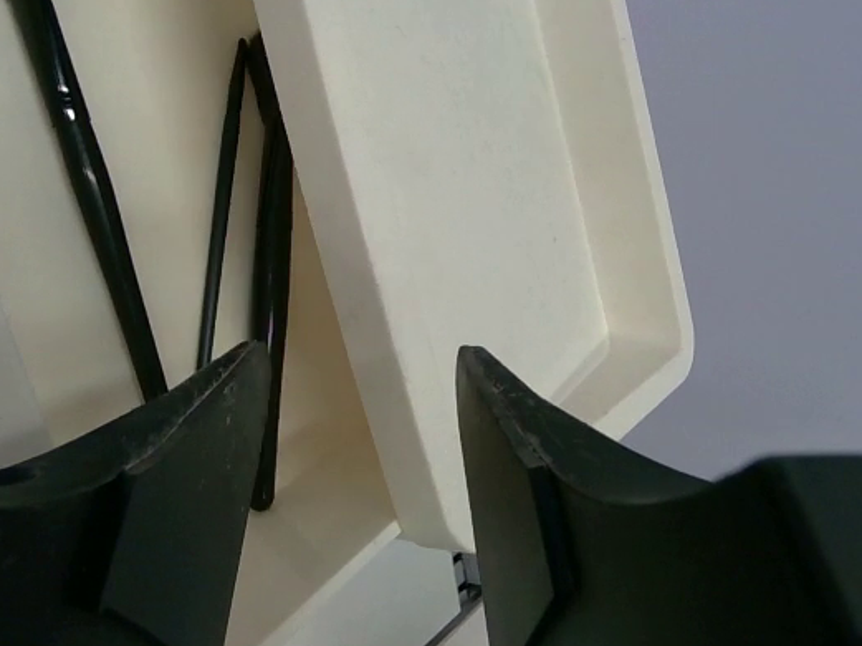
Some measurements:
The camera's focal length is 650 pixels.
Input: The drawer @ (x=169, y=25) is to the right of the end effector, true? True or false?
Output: false
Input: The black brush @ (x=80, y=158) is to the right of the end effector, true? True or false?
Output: false
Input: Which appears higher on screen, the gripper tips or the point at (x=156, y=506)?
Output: the gripper tips
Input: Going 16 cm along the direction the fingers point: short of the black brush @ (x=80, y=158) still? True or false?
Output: false
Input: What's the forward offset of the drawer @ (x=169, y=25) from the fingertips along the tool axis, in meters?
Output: 0.151 m
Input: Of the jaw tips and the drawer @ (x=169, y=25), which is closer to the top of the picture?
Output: the drawer @ (x=169, y=25)
